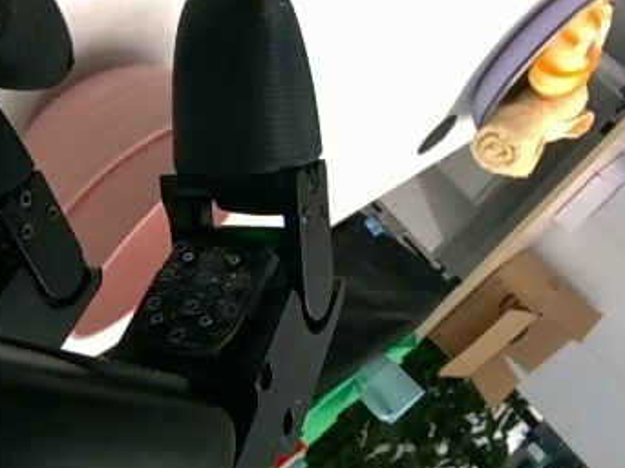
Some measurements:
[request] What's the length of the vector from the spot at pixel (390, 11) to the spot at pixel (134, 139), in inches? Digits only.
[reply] 10.6
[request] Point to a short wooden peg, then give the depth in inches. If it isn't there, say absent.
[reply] absent
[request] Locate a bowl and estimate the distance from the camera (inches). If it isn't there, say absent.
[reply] (114, 150), 11.3 in
